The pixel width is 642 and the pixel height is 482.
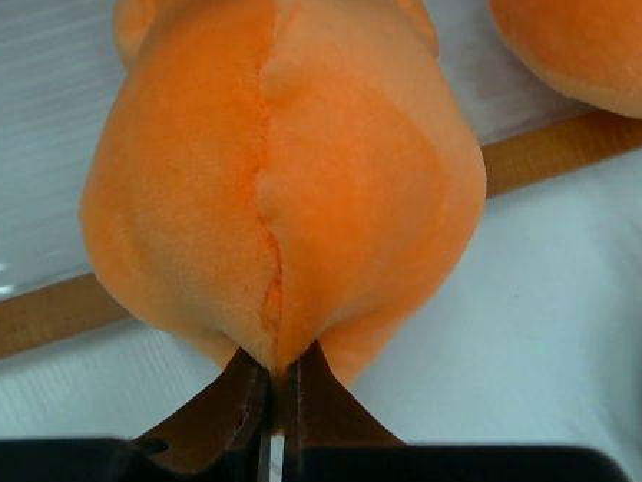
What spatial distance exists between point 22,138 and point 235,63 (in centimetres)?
17.2

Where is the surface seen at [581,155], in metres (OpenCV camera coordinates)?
(0.106, -0.034, 0.234)

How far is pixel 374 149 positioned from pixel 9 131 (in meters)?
0.195

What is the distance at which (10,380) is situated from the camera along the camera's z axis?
0.725 feet

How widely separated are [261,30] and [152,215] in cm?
4.2

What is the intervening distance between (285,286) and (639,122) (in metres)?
0.195

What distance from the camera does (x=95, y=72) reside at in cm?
24.8

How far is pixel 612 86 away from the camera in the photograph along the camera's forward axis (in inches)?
7.52

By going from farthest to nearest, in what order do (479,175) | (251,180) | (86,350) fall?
(86,350) > (479,175) > (251,180)

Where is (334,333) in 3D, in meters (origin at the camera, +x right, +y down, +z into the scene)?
(0.003, 0.020, 0.124)

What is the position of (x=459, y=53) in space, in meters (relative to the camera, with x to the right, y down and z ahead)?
(0.062, -0.083, 0.258)

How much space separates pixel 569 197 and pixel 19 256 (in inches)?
9.17

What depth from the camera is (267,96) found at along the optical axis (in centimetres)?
10.9

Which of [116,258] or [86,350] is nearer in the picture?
[116,258]

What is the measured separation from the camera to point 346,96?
0.371 ft

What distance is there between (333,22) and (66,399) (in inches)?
7.15

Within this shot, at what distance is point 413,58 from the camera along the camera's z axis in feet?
0.435

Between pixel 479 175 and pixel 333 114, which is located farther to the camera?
pixel 479 175

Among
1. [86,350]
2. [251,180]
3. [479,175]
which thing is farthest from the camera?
[86,350]

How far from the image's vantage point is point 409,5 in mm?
165

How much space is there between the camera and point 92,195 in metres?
0.132

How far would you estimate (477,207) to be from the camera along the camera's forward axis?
14.7 cm
